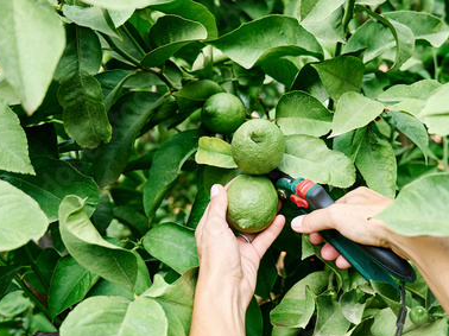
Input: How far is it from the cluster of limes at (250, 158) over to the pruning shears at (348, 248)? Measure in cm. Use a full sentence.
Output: Measured in 3D, the distance from the cluster of limes at (250, 158) to the pruning shears at (348, 248) is 13.9 centimeters.
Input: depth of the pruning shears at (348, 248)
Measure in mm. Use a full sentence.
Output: From where the picture was taken, the pruning shears at (348, 248) is about 618 millimeters away.
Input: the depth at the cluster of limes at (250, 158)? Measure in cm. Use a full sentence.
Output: The cluster of limes at (250, 158) sits 59.7 centimeters from the camera.
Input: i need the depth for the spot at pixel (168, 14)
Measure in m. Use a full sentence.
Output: The estimated depth of the spot at pixel (168, 14) from the camera is 0.637 meters.
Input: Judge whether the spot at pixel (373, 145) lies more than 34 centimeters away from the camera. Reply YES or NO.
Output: YES
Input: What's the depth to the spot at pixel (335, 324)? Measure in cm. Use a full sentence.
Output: From the lens, the spot at pixel (335, 324) is about 62.6 centimeters away.
